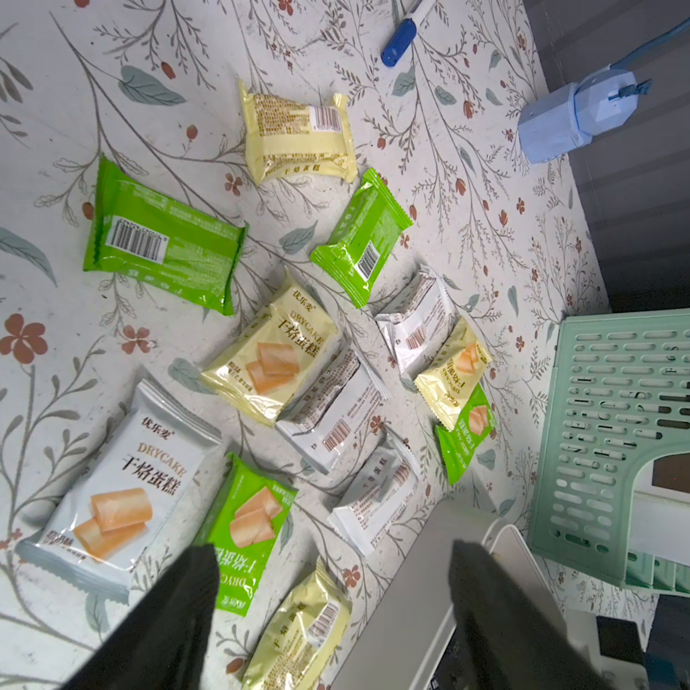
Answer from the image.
Question: From the camera's view, can you rule out the bright green cookie packet @ (461, 441) being to the left of the white packet @ (112, 513)?
Answer: Yes

Question: On a mirror-reversed display of this view, which side of the bright green cookie packet @ (461, 441) would the white packet @ (112, 513) show up on, right or left?
Answer: Right

Question: Suppose the white packet @ (112, 513) and the bright green cookie packet @ (461, 441) traded spots. Would the white packet @ (112, 513) then be nearer the camera than the bright green cookie packet @ (461, 441)?
Answer: No

